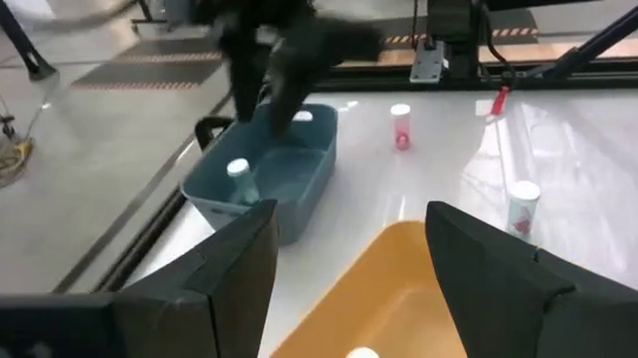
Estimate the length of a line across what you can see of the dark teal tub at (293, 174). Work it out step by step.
Actual span ≈ 16.1 cm
Opposite edges: (215, 141), (323, 191)
Span in the image = sqrt((323 - 215)^2 + (191 - 141)^2) = 119 px
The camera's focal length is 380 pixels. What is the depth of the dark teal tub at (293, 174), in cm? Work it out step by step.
Depth = focal length * actual span / span in the image = 380 * 16.1 / 119 = 51.4 cm
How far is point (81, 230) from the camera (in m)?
1.877
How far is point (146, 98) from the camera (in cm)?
295.7
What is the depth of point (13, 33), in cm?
350.7
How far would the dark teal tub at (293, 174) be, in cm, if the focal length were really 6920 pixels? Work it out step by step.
Depth = focal length * actual span / span in the image = 6920 * 16.1 / 119 = 936.2 cm
